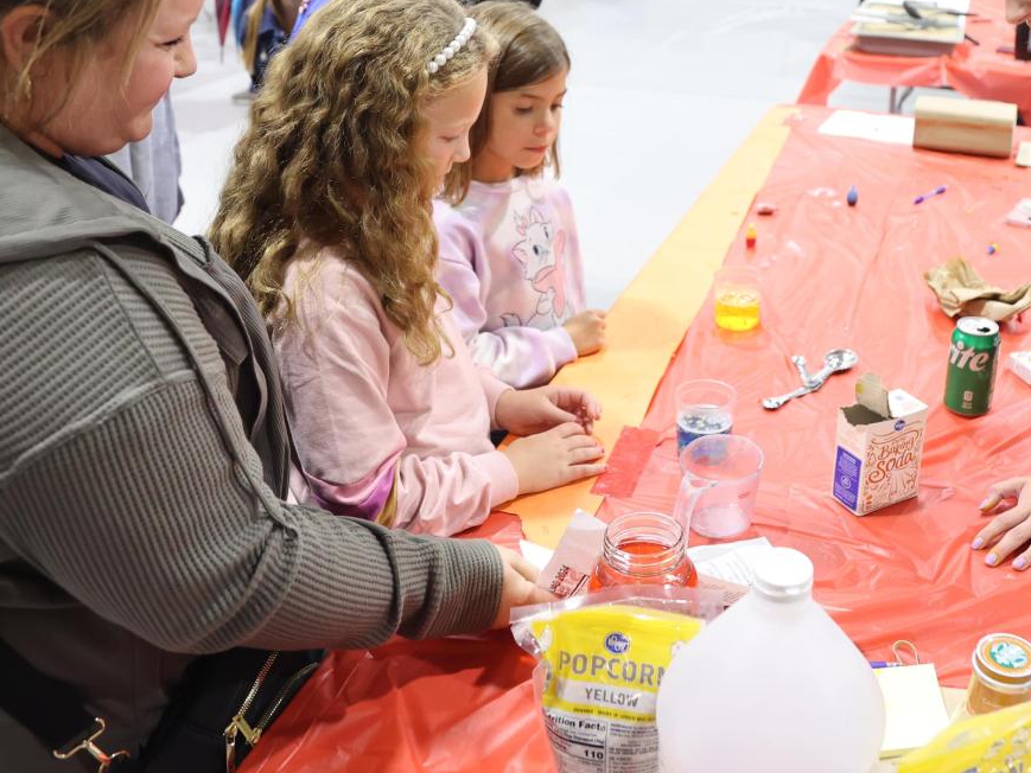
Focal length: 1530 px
depth reading for the glass jar with red liquid at x=644, y=553	1.33 m.
depth of the kroger baking soda box at x=878, y=448	1.58 m.
the brown paper bag at x=980, y=293 / the kroger baking soda box at x=878, y=448 distance	0.54 m.
estimated depth of the brown paper bag at x=980, y=293	2.07 m.
